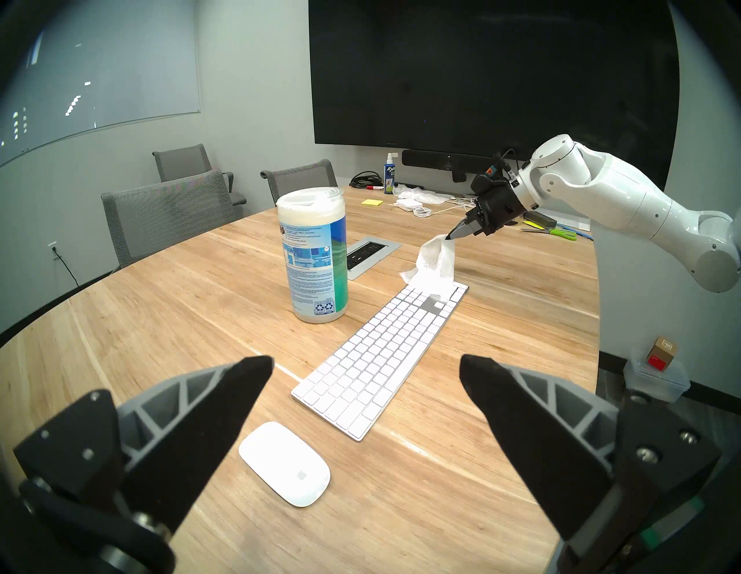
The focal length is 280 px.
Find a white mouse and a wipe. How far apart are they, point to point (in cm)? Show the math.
White mouse: pixel (279, 457), depth ~ 28.3 cm
Wipe: pixel (430, 276), depth ~ 61.5 cm
Offset across the image ~ 31.1 cm
Depth offset = 61.5 - 28.3 = 33.2 cm
Distance = sqrt(offset across the image**2 + depth offset**2) = sqrt(31.1**2 + 33.2**2) = 45.5 cm
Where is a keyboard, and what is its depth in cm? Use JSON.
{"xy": [353, 385], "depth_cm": 38.1}
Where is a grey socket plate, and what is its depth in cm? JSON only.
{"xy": [392, 246], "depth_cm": 80.9}
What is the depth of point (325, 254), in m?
0.438
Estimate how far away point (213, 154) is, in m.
2.297
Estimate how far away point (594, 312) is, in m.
0.534
